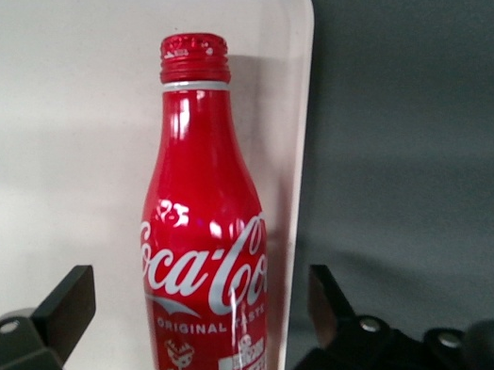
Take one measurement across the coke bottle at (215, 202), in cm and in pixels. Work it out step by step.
True size: about 4.6 cm
Opposite edges: (145, 202), (259, 202)
Apparent size = 259 - 145 = 114 px
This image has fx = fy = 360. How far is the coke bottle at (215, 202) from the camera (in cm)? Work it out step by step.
Distance = focal length * true size / apparent size = 360 * 4.6 / 114 = 14.5 cm
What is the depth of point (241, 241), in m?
0.136
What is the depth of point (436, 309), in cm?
17.7
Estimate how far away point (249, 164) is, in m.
0.184
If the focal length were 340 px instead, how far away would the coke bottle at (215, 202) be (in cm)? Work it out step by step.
Distance = focal length * true size / apparent size = 340 * 4.6 / 114 = 13.7 cm
